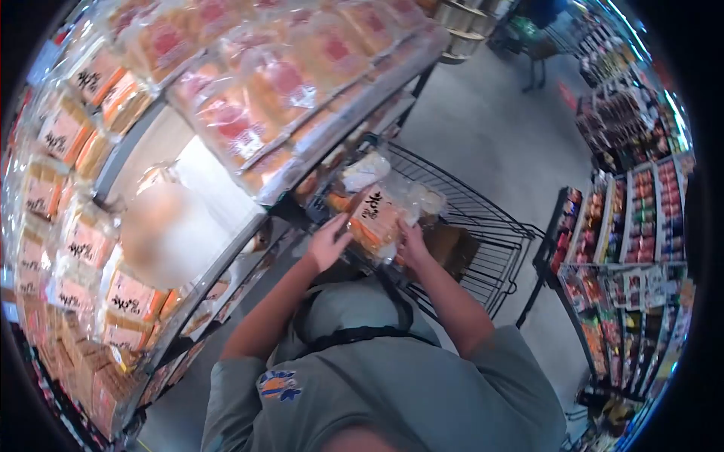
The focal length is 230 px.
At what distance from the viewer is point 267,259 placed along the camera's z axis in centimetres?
113.6

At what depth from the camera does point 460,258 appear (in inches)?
32.24

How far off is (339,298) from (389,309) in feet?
0.324

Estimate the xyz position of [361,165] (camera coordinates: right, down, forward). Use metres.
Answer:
(0.042, -0.201, 0.740)

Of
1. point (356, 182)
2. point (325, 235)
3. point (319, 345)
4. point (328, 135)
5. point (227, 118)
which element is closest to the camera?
point (319, 345)

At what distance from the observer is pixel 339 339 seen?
1.085 ft

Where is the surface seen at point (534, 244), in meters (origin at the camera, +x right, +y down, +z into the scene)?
(1.638, 0.155, 1.548)

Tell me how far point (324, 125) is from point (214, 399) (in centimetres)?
61.8

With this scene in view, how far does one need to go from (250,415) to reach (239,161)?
1.504 feet

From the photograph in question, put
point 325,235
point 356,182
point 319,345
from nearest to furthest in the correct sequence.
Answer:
point 319,345, point 325,235, point 356,182

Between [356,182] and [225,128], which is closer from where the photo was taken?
[225,128]

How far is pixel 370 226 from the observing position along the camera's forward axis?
65.6cm

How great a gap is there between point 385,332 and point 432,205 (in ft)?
1.869

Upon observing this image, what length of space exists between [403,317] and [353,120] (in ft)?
1.799

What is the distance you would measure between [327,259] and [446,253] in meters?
0.559

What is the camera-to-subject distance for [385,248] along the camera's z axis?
0.641 m

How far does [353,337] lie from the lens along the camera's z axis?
327 millimetres

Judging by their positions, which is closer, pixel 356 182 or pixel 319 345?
pixel 319 345

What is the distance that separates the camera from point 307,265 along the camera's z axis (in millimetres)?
478

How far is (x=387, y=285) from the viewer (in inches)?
19.72

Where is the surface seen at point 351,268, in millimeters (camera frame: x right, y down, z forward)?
(20, 275, 1545)

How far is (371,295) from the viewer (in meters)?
0.450

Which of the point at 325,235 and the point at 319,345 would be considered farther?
the point at 325,235
